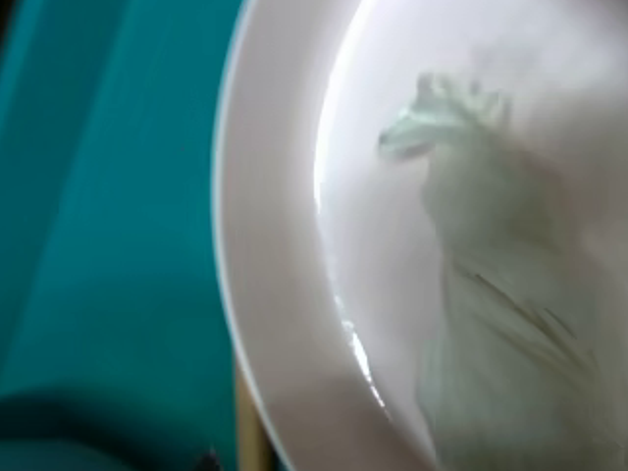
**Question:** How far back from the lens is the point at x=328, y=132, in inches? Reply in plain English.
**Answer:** The camera is separated from the point at x=328, y=132 by 5.1 in.

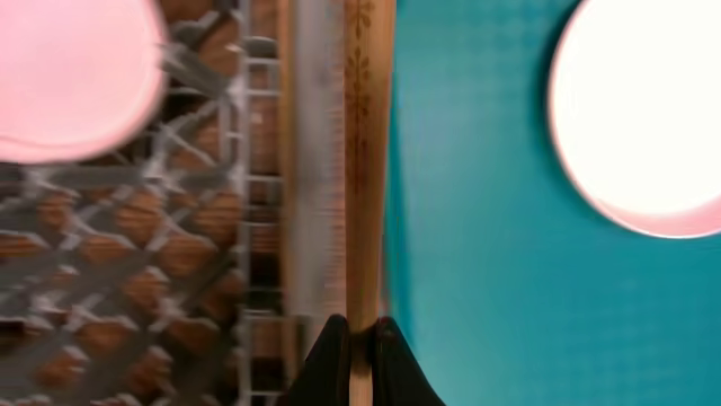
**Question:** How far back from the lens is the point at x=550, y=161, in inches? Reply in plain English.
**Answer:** The camera is separated from the point at x=550, y=161 by 10.0 in.

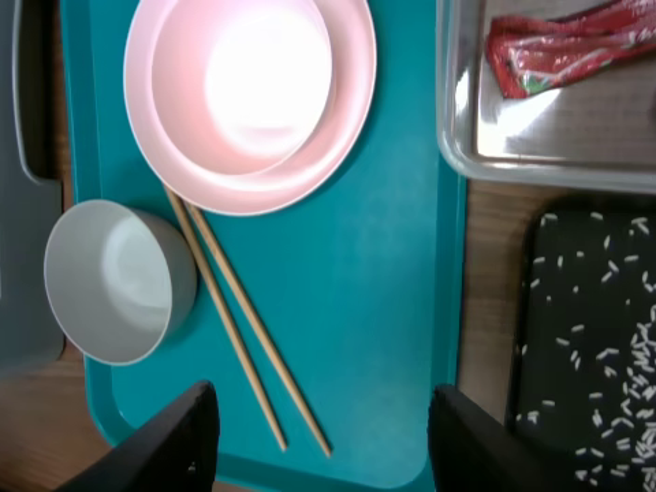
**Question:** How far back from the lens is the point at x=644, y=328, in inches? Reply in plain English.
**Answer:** The camera is separated from the point at x=644, y=328 by 9.8 in.

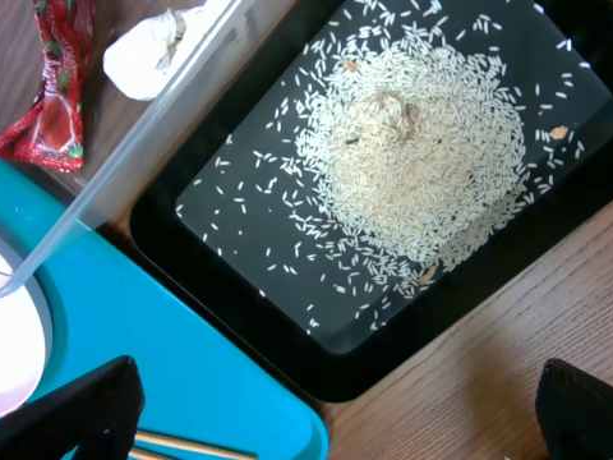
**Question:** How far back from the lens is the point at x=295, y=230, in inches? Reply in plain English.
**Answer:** The camera is separated from the point at x=295, y=230 by 11.1 in.

